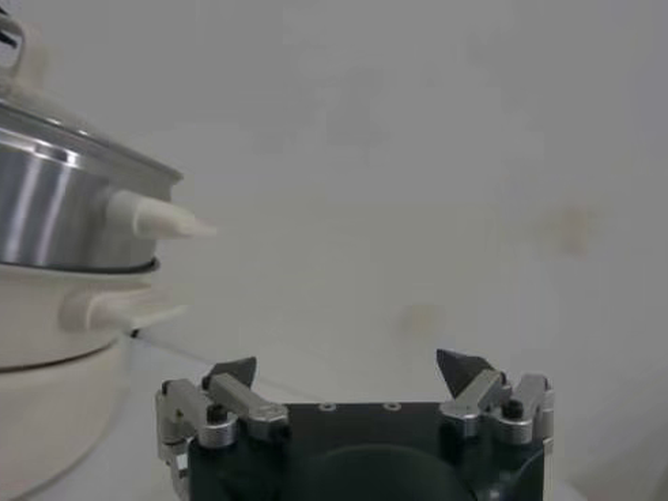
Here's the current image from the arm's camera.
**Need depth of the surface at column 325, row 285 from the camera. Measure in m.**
0.597 meters

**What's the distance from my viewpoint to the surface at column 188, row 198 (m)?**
0.617 meters

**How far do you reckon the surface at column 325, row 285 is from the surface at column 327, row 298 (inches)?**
0.7 inches

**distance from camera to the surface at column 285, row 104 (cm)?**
60.6 centimeters

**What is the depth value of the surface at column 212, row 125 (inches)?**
24.3 inches

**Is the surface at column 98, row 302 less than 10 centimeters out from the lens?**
no

